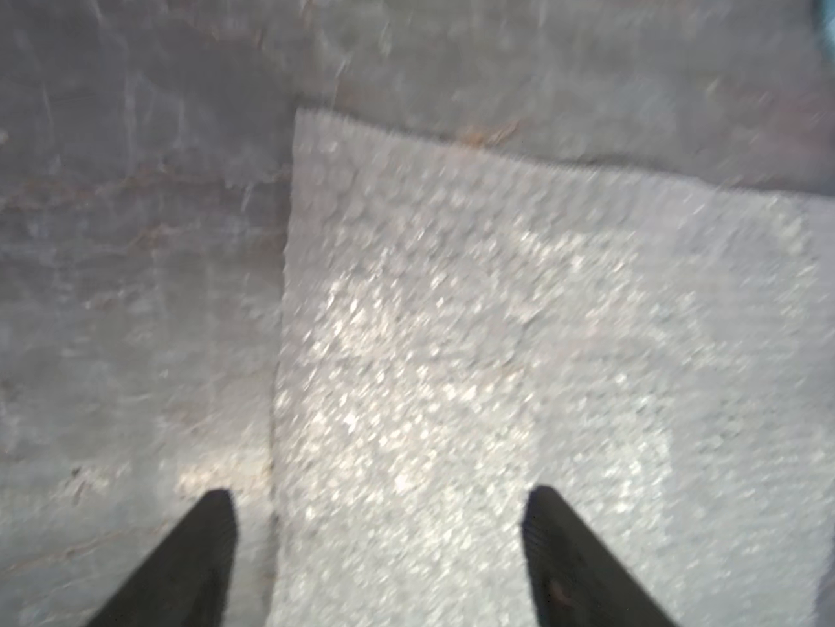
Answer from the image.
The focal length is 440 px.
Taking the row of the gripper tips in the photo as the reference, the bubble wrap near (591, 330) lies above it.
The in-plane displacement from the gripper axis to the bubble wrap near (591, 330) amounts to 0.115 m to the right and 0.040 m down.
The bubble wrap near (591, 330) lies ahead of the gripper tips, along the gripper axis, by 0.125 m.
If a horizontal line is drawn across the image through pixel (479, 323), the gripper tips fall below it.
